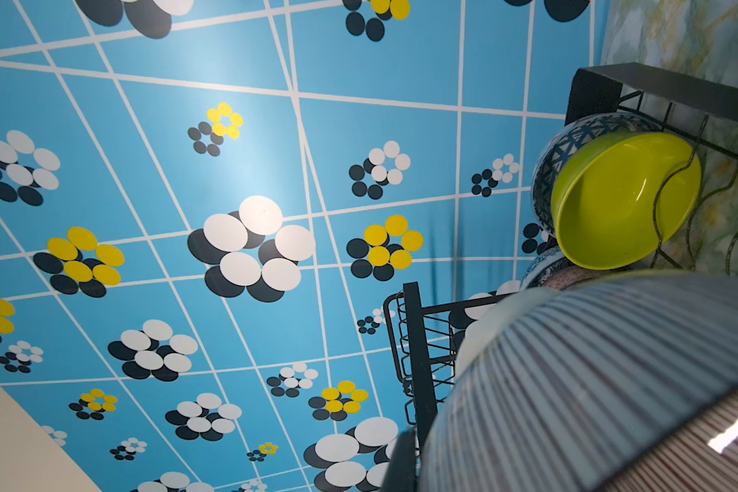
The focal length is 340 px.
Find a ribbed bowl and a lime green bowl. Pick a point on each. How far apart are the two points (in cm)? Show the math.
Ribbed bowl: at (622, 407), depth ≈ 5.1 cm
Lime green bowl: at (617, 200), depth ≈ 31.0 cm
Gap in the image plane ≈ 16.7 cm
Depth gap = 31.0 − 5.1 = 25.9 cm
Distance = √(gap in the image plane² + depth gap²) = √(16.7² + 25.9²) = 30.8 cm
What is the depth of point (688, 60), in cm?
27.3
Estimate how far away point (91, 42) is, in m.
0.348
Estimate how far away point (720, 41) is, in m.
0.245
